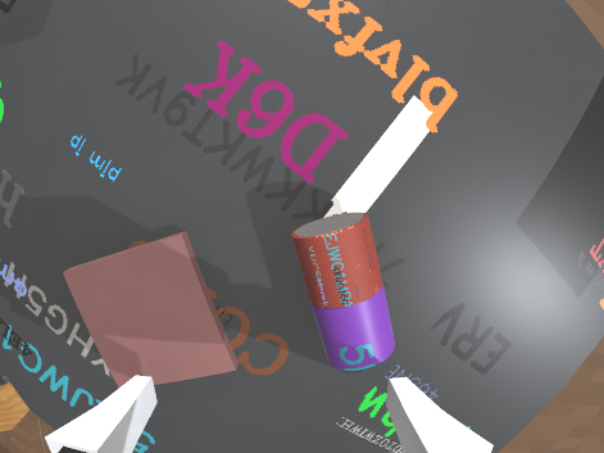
Measured from the fingertips in the gripper frame, the block near (x=3, y=408) lies 15 cm to the left, 4 cm down and 0 cm forward.
Relative to the jaws, the side-to-side position of the tile near (x=151, y=313) is 5 cm to the left.
In gripper coordinates, the offset from the fingertips to the battery is 3 cm to the right, 5 cm up and 1 cm back.
